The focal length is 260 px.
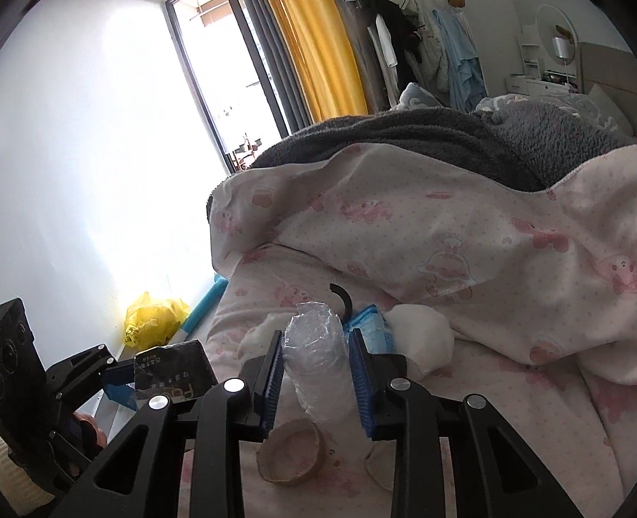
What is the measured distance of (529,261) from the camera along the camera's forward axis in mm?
155

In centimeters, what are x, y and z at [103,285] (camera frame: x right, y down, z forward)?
(-96.5, 10.7, 84.9)

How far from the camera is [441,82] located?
1.444 m

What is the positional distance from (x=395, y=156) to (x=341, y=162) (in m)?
0.069

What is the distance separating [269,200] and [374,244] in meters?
0.163

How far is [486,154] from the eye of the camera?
24.3 centimetres

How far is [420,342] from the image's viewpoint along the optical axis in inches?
6.99

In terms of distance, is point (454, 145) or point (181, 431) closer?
point (181, 431)

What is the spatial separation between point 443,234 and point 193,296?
50.07 inches

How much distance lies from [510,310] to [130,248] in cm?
142.9

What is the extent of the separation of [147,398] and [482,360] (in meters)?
0.257

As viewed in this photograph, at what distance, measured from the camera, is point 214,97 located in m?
1.944

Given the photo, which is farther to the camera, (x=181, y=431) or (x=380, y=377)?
(x=380, y=377)

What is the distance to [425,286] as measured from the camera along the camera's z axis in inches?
8.89

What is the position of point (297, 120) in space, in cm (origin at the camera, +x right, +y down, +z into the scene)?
(-15.3, -102.4, 170.4)

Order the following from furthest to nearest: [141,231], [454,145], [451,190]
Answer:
1. [141,231]
2. [454,145]
3. [451,190]

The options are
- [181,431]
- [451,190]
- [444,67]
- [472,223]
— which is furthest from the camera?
[444,67]

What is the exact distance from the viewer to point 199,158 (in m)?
1.820

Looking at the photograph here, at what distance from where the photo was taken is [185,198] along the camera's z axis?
1594 millimetres

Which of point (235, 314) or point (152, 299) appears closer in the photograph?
point (235, 314)

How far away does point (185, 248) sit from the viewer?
4.961 feet

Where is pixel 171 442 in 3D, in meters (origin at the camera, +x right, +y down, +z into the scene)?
(-0.044, 0.053, 0.052)

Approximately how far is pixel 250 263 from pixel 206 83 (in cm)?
236.3
